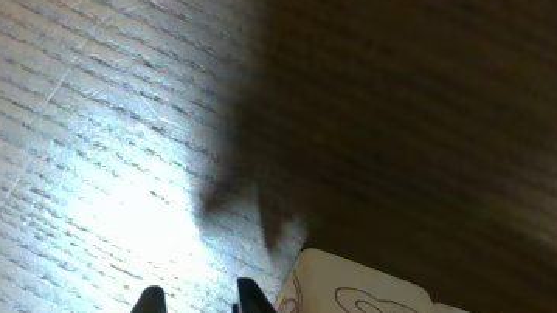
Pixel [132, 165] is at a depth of 108 mm.
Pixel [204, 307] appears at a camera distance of 120 mm.
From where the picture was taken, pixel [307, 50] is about 100 mm away.
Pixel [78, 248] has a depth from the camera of 115 mm.
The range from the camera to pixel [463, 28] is 99 mm.
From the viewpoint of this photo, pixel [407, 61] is 101 mm away.
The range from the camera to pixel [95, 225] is 113 mm.
